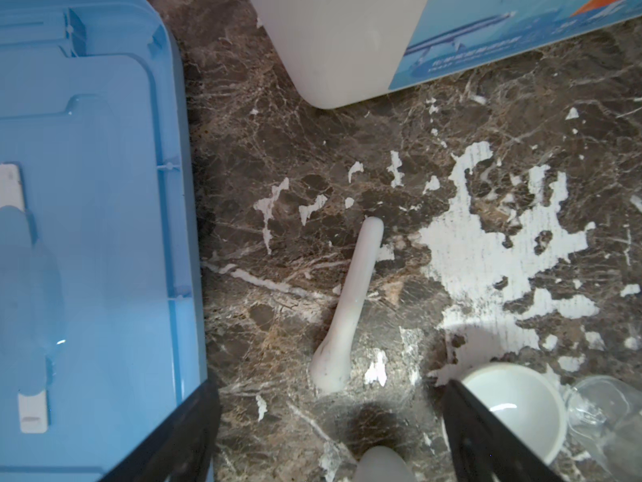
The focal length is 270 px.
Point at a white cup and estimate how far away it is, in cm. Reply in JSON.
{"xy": [522, 399], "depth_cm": 15.1}
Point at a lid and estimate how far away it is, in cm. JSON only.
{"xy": [80, 339], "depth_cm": 17.7}
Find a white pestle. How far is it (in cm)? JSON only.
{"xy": [329, 367], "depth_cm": 15.0}
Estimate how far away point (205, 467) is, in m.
0.084
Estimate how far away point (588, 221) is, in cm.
16.0
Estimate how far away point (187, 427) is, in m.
0.074
